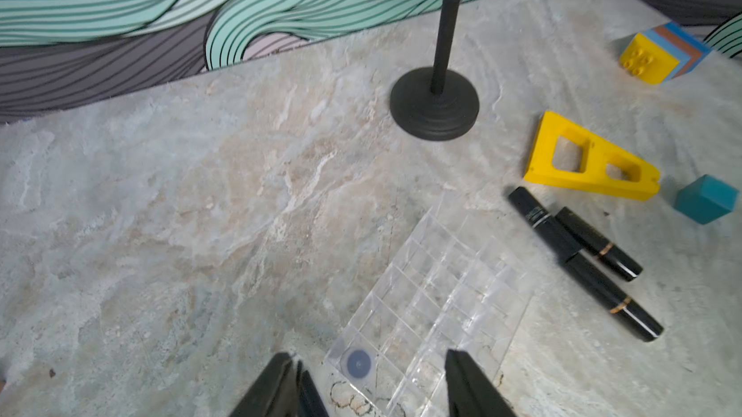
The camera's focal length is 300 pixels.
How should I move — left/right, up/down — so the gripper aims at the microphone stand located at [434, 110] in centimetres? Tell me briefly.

About 7.7 centimeters to the right and 1.3 centimeters up.

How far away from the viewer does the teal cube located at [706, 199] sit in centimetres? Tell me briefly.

Estimated at 29.0 centimeters.

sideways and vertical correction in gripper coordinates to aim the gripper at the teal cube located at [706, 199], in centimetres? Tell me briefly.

Go 32.6 centimeters to the right and 4.4 centimeters down.

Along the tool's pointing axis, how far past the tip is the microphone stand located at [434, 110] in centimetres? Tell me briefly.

About 30.1 centimeters.

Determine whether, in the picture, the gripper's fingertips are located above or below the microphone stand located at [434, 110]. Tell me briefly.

In the picture, the gripper's fingertips are below the microphone stand located at [434, 110].

